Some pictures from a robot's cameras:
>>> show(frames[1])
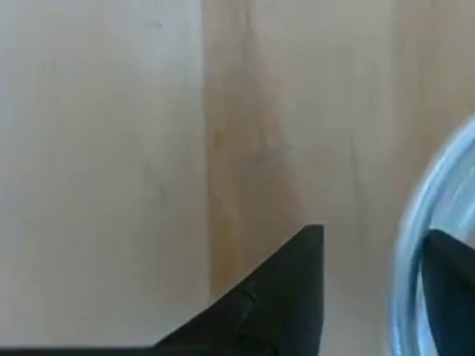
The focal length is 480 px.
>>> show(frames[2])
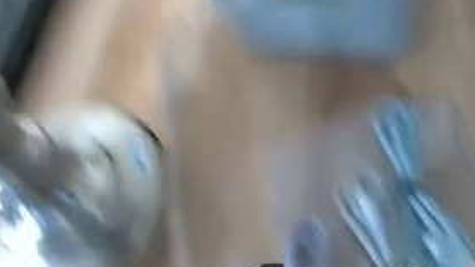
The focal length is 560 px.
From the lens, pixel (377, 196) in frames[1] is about 0.12 m away.
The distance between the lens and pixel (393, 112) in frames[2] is 0.31 m.
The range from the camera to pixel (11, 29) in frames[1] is 0.11 m.
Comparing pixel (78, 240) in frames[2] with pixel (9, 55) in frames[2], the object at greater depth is pixel (9, 55) in frames[2].
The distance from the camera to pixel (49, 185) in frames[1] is 0.11 m.
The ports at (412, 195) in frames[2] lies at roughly 0.28 m from the camera.
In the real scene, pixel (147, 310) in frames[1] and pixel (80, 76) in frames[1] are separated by 0.06 m, point to point.
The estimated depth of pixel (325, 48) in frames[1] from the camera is 0.12 m.
